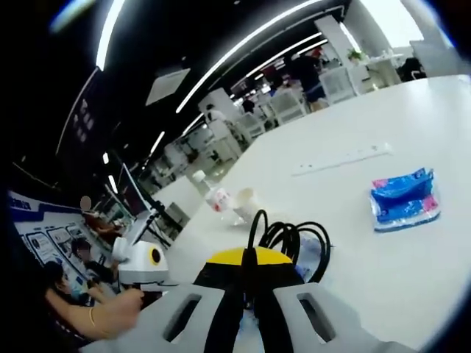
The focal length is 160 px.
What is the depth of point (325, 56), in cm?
324.3
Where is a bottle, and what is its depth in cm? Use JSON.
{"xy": [211, 190], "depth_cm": 38.1}
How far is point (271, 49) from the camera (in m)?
3.866
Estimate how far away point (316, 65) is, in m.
1.756
